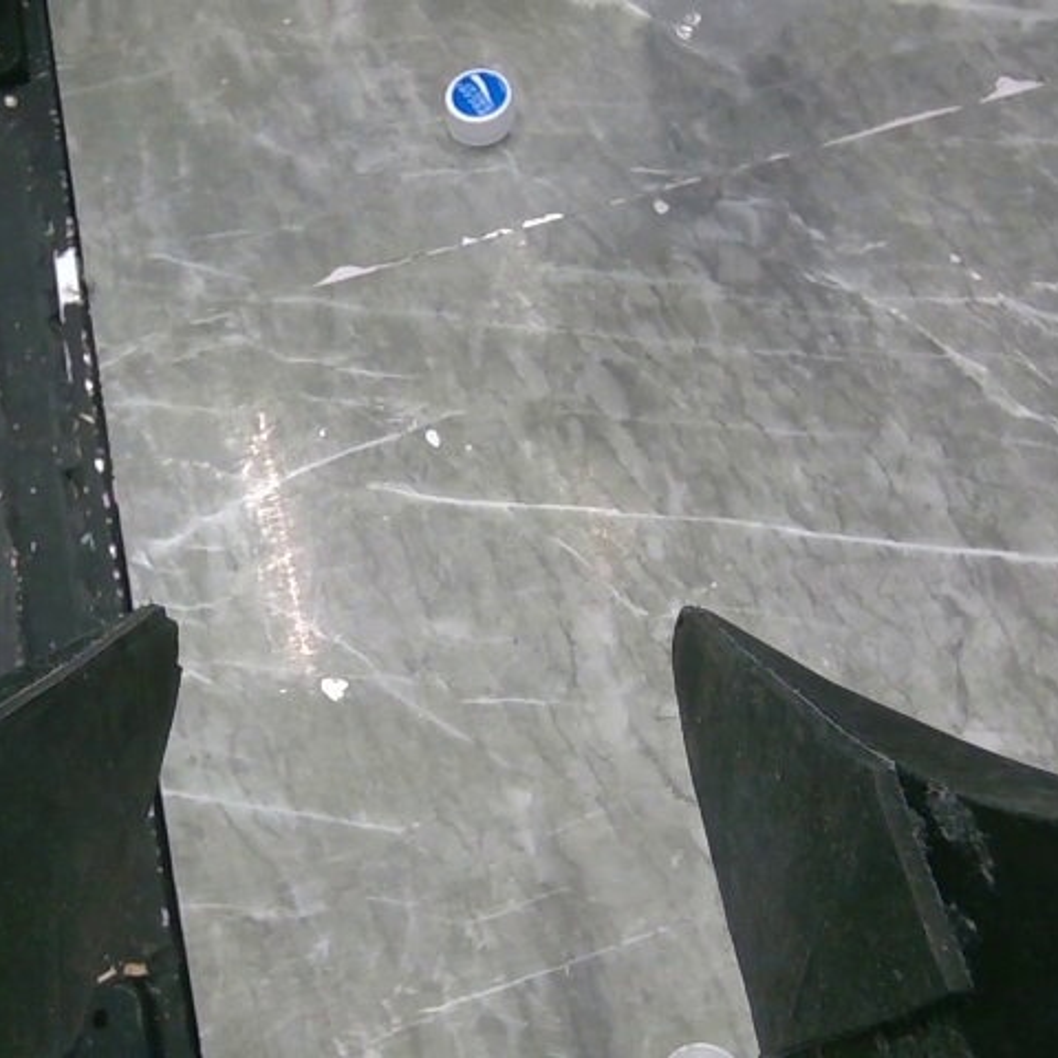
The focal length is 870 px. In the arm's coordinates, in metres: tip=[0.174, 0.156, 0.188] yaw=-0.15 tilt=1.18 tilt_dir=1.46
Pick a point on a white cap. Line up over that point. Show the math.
White cap: pixel (483, 93)
Going straight down, the gripper lands at: (485, 718)
Error right in the image: about 0.002 m
Error up in the image: about 0.266 m
Image right, in the arm's axes = (cos(yaw), sin(yaw)) = (cos(-0.15), sin(-0.15)) = (0.989, -0.149)
Image up, in the arm's axes = (-sin(yaw), cos(yaw)) = (0.149, 0.989)
Move = error right * image right + error up * image up = 0.002 * (0.989, -0.149) + 0.266 * (0.149, 0.989) = (0.042, 0.263) m
New position = tip + move = (0.174, 0.156) + (0.042, 0.263) = (0.216, 0.419) m
Distance to move = sqrt(0.042^2 + 0.263^2) = 0.266 m
Lined up to begin with (within 0.02 m)? 0.266 >= 0.02, so no
